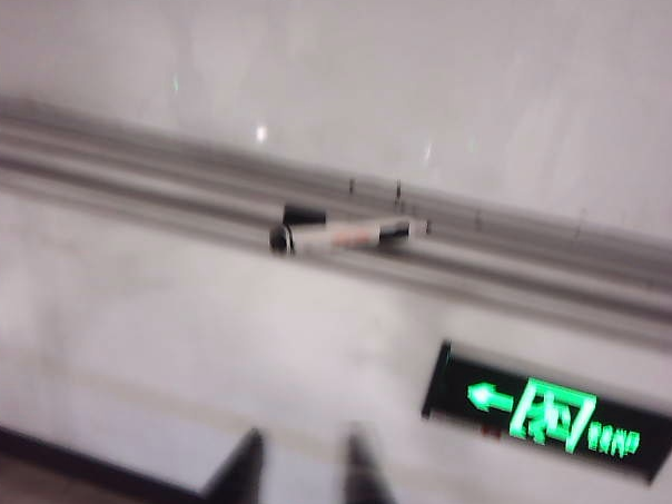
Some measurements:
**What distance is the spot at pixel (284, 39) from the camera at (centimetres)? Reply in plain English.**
The spot at pixel (284, 39) sits about 36.5 centimetres away.

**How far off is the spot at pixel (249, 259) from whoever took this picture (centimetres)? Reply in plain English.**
I'd say 82.3 centimetres.

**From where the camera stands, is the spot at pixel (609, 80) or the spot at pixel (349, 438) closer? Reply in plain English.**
Closer: the spot at pixel (609, 80)

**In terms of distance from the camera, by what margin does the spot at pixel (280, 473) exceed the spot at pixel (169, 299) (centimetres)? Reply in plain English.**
Around 13.6 centimetres, I think.

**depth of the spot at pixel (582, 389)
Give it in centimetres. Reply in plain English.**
The depth is 77.3 centimetres.

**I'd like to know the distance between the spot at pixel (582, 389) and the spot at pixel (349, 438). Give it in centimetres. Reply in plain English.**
About 41.5 centimetres apart.

